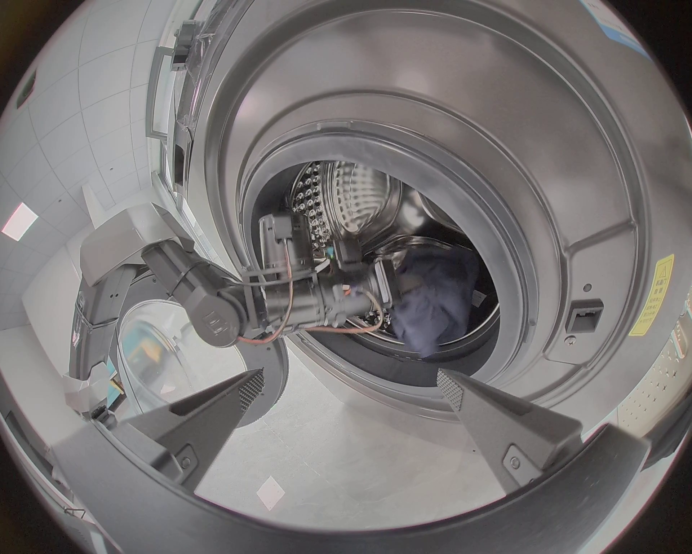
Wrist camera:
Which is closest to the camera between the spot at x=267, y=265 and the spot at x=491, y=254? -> spot at x=491, y=254
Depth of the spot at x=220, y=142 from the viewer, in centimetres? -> 14
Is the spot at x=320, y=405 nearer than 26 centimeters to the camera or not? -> No.
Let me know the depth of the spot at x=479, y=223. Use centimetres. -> 7
